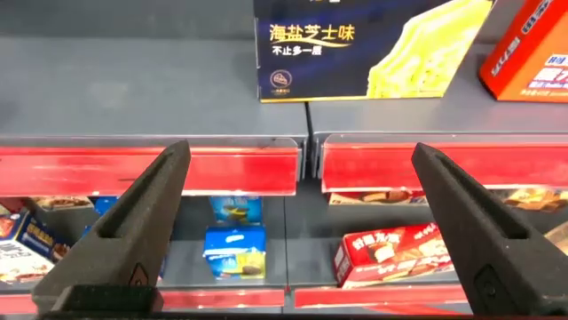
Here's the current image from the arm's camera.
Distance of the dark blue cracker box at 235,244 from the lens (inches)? 17.9
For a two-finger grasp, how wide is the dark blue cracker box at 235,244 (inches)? 3.7
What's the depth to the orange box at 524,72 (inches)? 8.8
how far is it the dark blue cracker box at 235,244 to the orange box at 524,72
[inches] 15.9
